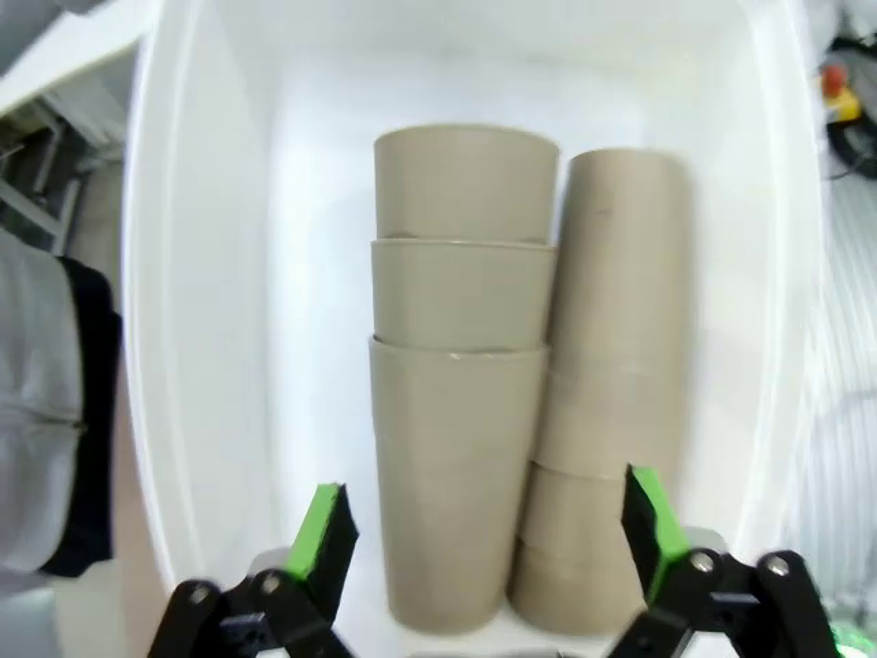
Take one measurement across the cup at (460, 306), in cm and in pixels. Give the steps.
Real size ~ 4.1 cm
Endpoints: (459, 349), (463, 242)
Size in pixels = sqrt((463 - 459)**2 + (349 - 242)**2) = 107 px
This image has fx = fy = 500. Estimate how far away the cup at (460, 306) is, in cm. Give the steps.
Distance from the camera = focal length * real size / size in pixels = 500 * 4.1 / 107 = 19.2 cm
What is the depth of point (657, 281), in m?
0.21
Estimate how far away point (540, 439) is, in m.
0.23
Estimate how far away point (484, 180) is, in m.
0.18
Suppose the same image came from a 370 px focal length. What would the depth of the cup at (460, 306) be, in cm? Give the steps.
Distance from the camera = focal length * real size / size in pixels = 370 * 4.1 / 107 = 14.2 cm
